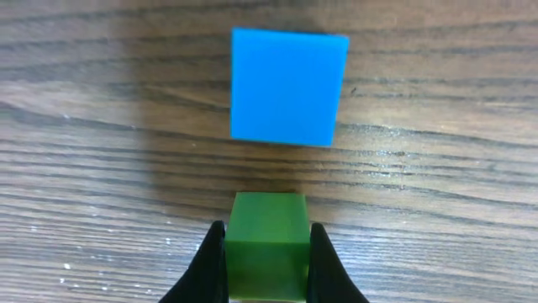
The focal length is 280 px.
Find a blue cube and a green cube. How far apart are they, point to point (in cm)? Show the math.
Blue cube: pixel (288, 86), depth ≈ 7.1 cm
Green cube: pixel (268, 231), depth ≈ 8.6 cm
Gap across the image ≈ 4.2 cm
Depth gap = 8.6 - 7.1 = 1.5 cm
Distance = √(gap across the image² + depth gap²) = √(4.2² + 1.5²) = 4.5 cm
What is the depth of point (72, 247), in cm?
12.4
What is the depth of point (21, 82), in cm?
9.5
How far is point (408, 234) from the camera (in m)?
0.112
